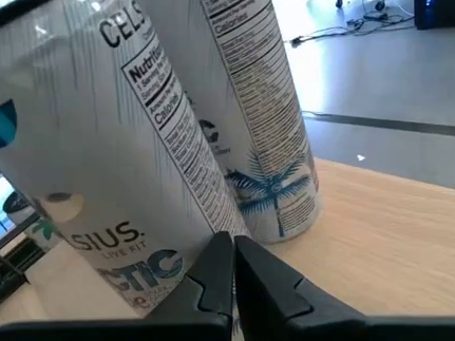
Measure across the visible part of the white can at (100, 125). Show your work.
Physical span ≈ 5.4 cm
Opposite edges: (21, 191), (171, 68)
Span in pixels = √((171 - 21)² + (191 - 68)²) = 194 px
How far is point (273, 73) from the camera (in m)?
0.141
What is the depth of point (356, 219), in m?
0.192
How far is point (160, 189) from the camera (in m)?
0.099
